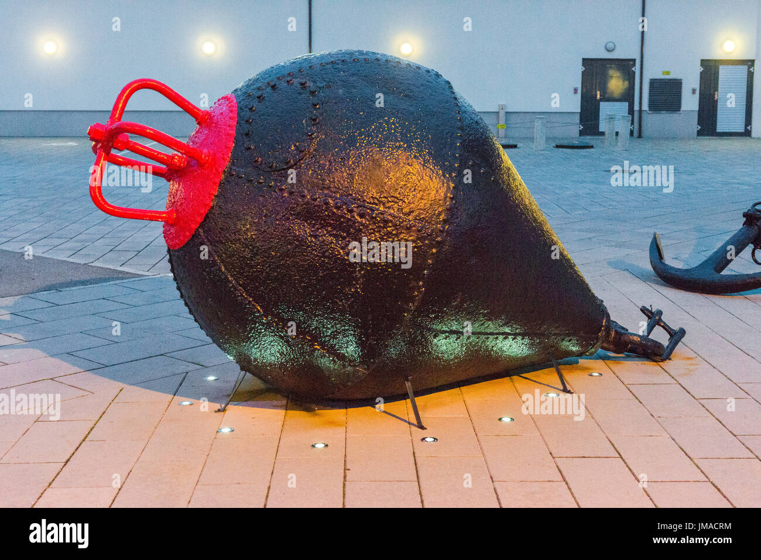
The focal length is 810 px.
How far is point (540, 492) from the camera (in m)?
3.127
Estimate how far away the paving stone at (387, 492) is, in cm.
314.8
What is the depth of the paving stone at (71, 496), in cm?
312.5
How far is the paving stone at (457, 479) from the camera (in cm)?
323.6
